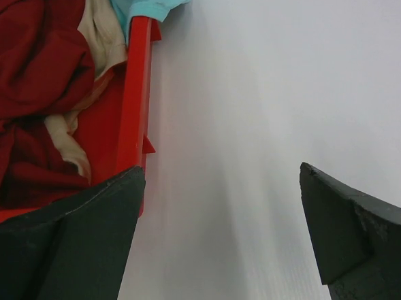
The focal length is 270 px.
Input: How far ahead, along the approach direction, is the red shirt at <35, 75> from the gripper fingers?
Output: Estimated 9.2cm.
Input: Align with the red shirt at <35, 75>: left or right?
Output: Left, that's it.
